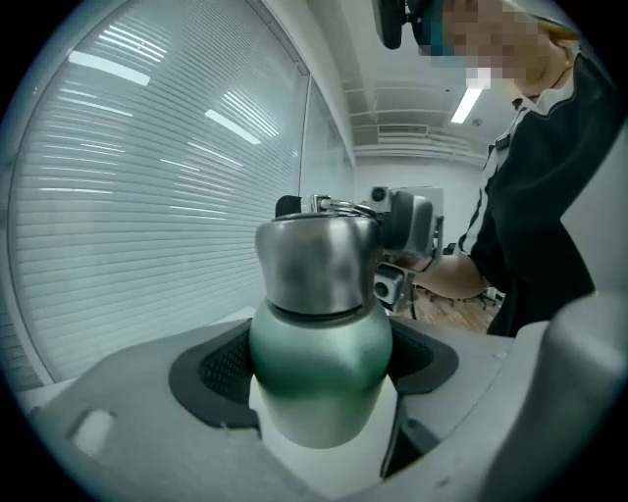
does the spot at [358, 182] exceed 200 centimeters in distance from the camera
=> Yes.
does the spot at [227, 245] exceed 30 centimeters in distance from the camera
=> Yes.
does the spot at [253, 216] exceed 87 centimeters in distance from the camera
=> No.
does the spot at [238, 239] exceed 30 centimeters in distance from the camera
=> Yes.
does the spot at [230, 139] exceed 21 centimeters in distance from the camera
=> Yes.
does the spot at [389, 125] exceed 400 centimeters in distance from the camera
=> No.
